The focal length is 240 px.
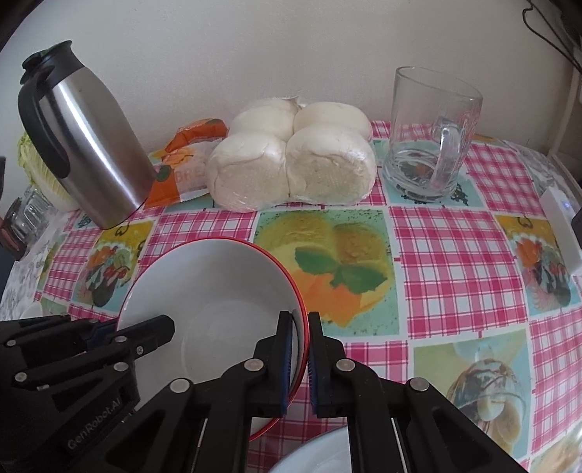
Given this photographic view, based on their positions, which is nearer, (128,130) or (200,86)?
(128,130)

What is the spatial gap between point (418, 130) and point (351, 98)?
0.208 metres

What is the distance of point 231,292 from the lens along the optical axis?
15.3cm

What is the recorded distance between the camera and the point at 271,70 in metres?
0.292

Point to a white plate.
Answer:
(314,464)

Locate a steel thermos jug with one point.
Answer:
(84, 144)

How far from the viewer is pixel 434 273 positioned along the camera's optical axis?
0.158 meters

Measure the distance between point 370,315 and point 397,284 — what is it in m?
0.031

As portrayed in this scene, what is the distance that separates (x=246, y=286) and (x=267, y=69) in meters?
0.314

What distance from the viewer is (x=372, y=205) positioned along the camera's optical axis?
8.34 inches

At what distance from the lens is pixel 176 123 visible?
1.177 ft

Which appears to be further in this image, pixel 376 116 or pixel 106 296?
pixel 376 116

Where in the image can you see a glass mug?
(432, 137)

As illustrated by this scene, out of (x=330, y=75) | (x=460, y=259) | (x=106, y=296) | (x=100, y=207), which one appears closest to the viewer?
(x=460, y=259)

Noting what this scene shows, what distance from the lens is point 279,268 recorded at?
114 mm

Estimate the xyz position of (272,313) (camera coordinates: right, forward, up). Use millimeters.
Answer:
(-12, 145, -48)

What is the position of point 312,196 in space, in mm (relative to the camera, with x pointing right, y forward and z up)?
(19, 205, 35)

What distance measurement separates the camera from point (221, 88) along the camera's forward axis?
1.029 feet

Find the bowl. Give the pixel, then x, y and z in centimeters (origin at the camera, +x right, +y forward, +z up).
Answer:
[212,292], at (-5.3, 15.3, -3.7)

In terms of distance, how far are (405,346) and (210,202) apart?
22.6cm

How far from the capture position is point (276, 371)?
74 millimetres
